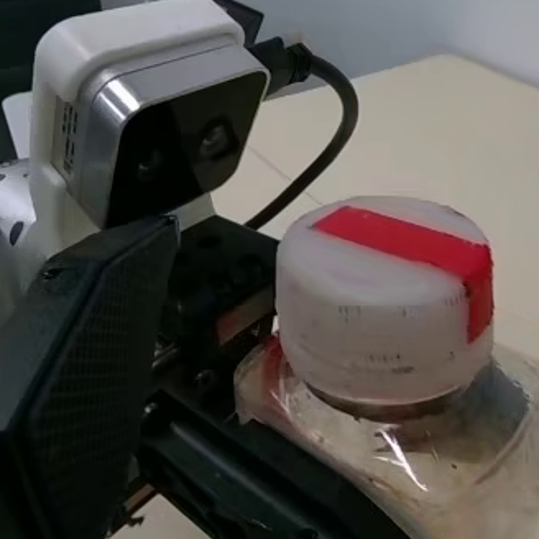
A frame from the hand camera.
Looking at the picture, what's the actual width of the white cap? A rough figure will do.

roughly 4cm

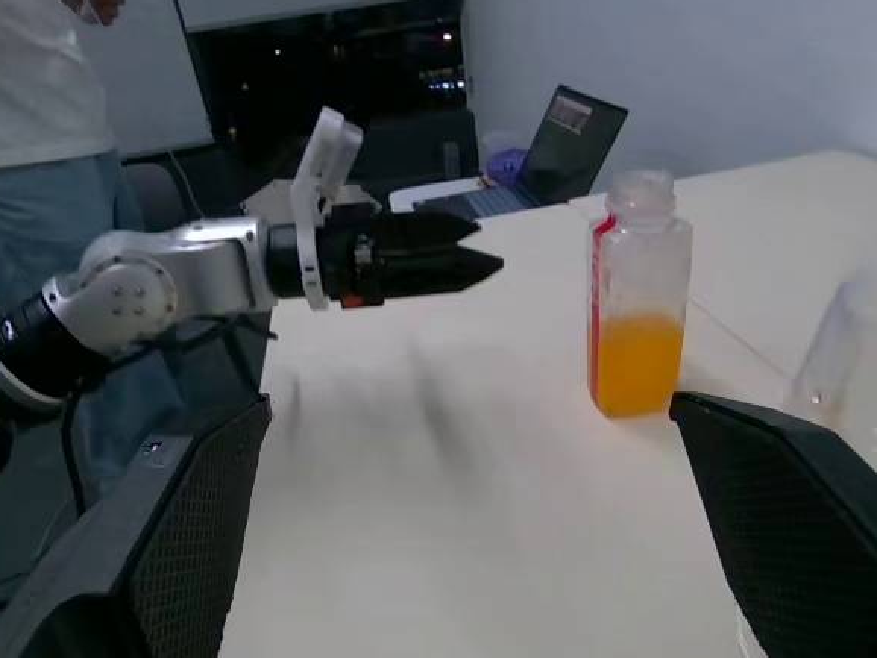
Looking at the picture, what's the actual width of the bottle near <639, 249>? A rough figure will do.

roughly 6cm

